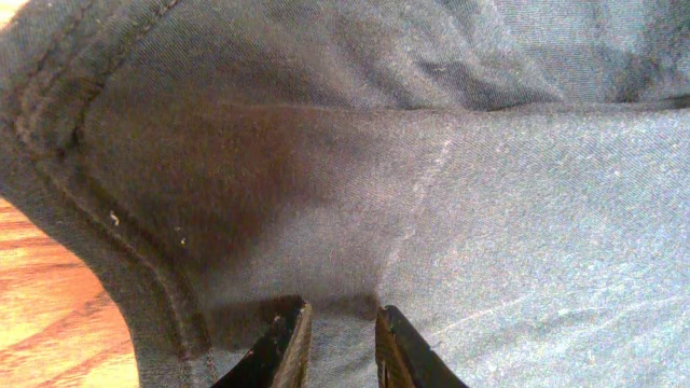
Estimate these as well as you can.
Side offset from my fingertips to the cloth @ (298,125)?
1.1cm left

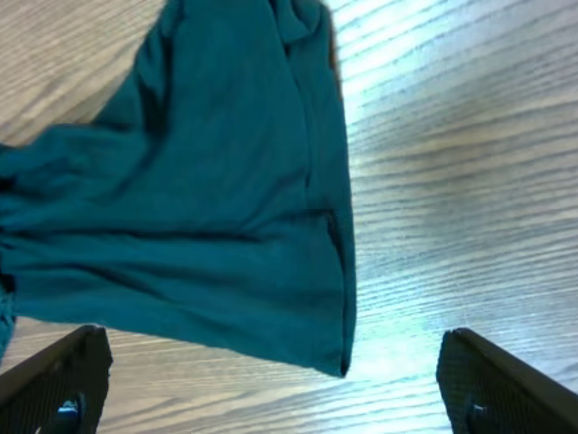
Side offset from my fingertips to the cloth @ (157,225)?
9.0cm left

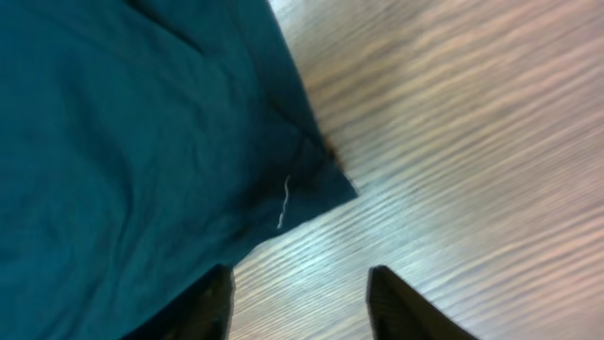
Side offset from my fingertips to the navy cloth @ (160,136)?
7.9cm left

